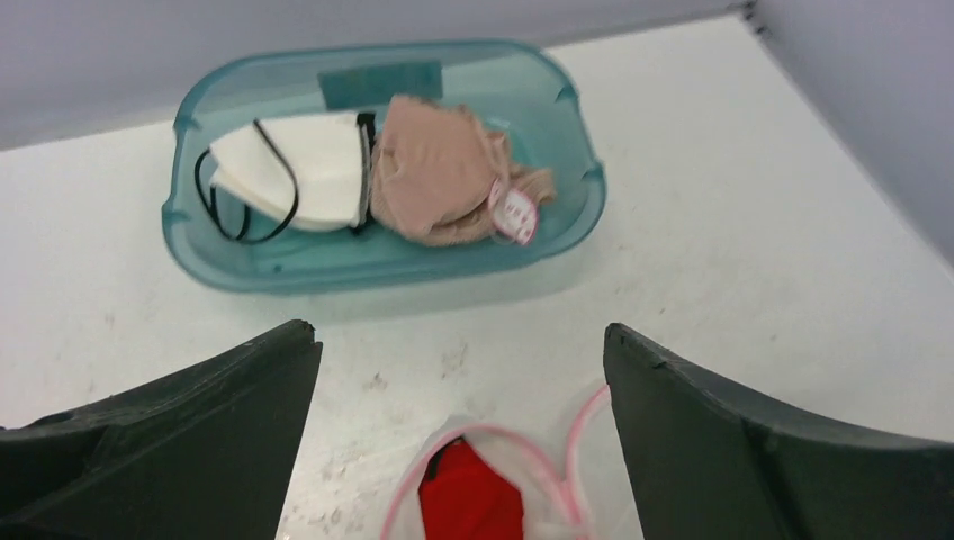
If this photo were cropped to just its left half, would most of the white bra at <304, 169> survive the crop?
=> yes
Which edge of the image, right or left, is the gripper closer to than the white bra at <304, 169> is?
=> right
